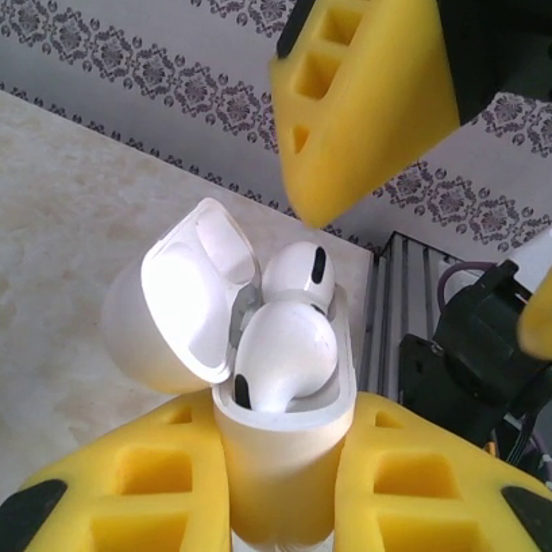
the way the charging case at (177, 308) has to move sideways to be horizontally centred in the shot: right.
Carrying the seated earbud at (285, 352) to the charging case at (177, 308) means a horizontal move to the left in the frame.
